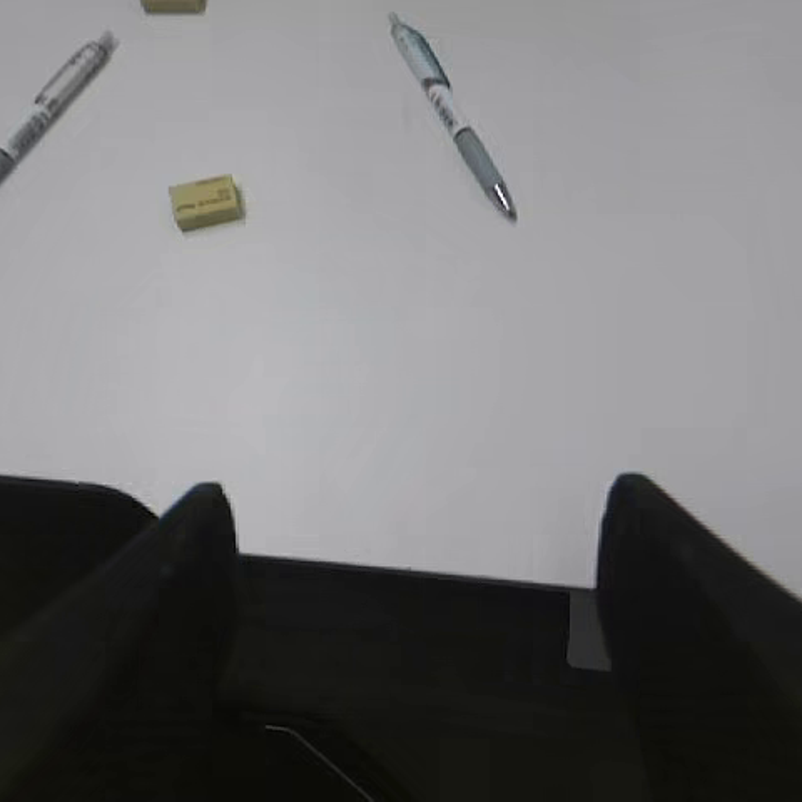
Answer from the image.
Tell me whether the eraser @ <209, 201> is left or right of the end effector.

Left.

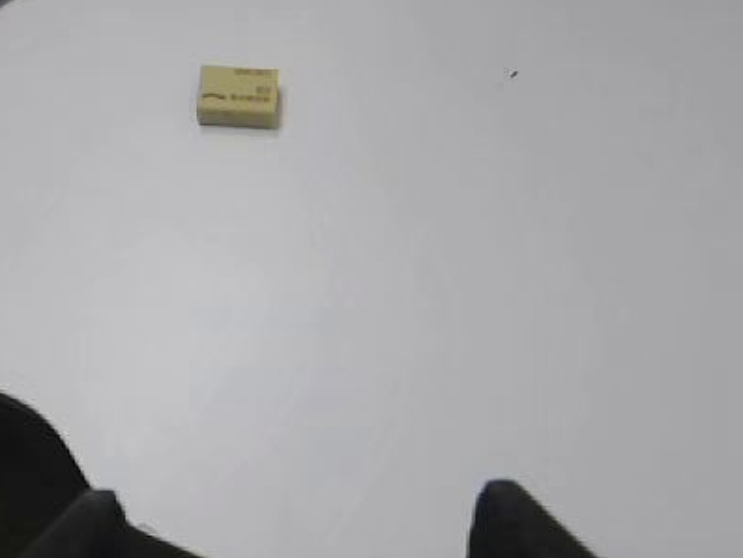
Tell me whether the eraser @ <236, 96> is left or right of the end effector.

Left.

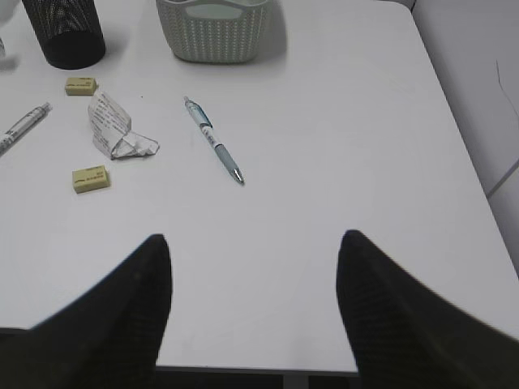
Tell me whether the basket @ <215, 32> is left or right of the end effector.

Left.

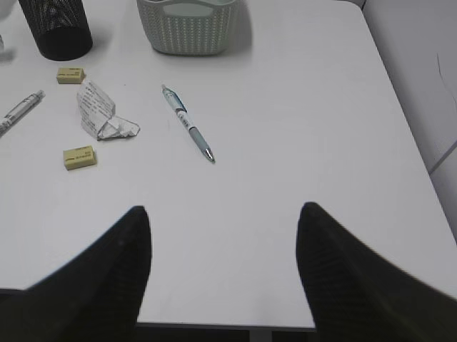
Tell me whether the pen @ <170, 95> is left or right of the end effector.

Left.

